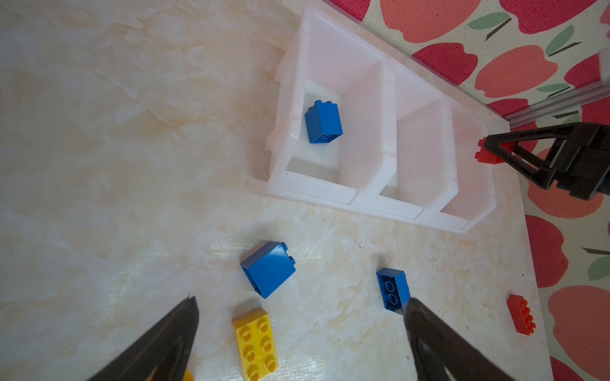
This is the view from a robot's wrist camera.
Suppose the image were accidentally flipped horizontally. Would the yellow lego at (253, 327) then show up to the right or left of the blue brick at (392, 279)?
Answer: Right
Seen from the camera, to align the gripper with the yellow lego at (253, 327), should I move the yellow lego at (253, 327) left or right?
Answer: Right
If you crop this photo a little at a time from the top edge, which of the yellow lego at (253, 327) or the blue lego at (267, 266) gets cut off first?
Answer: The blue lego
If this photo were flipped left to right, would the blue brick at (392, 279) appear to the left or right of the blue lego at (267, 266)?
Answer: Left
